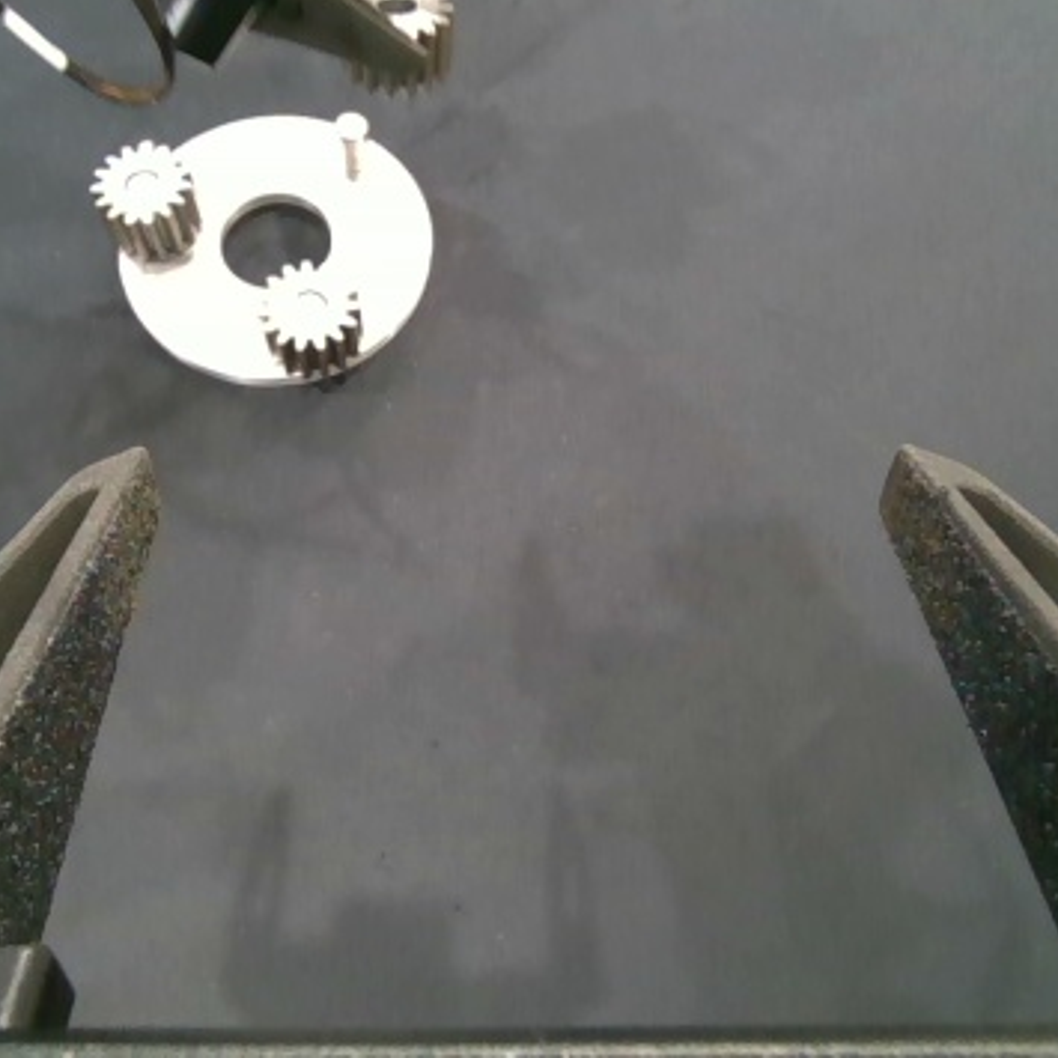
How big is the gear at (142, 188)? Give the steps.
True size ≈ 4.9 cm
Edge pixels: (123, 149), (176, 255)
Size in the image = √((176 - 123)² + (255 - 149)²) = 119 px
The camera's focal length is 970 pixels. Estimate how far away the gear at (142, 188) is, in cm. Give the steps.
Distance from the camera = focal length × true size / size in the image = 970 × 4.9 / 119 = 39.9 cm
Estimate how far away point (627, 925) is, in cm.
34.4
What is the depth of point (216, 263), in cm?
42.3
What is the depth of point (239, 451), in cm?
40.3
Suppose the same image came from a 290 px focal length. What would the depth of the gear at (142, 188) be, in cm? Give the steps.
Distance from the camera = focal length × true size / size in the image = 290 × 4.9 / 119 = 11.9 cm
